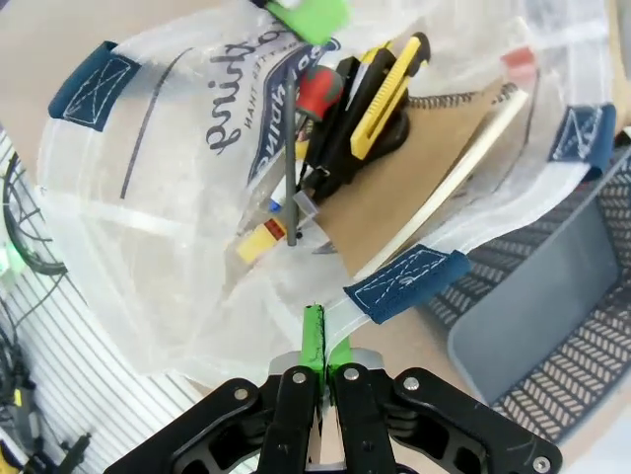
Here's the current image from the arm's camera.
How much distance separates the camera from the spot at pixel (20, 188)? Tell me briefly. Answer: The distance between the lens and the spot at pixel (20, 188) is 47.0 cm.
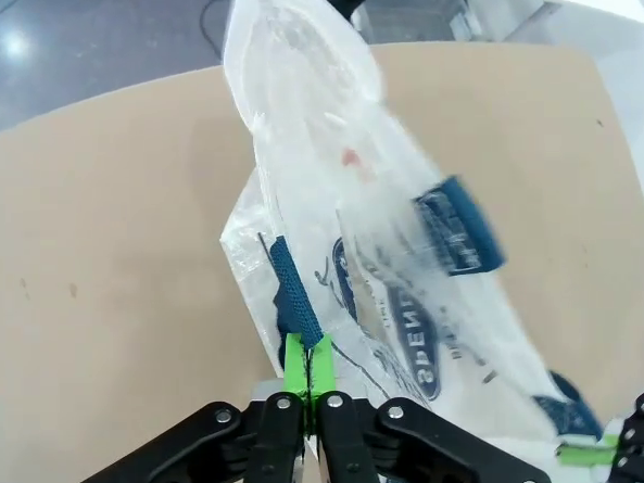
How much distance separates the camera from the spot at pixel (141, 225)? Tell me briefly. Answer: The distance between the lens and the spot at pixel (141, 225) is 34.1 cm.
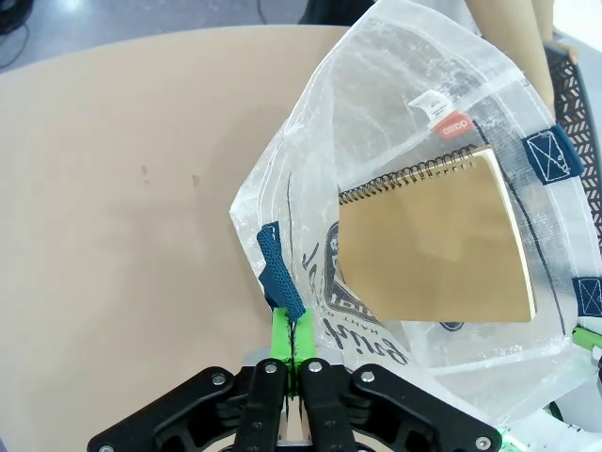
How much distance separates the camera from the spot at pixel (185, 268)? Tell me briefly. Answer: The distance between the lens and the spot at pixel (185, 268) is 34.8 cm.
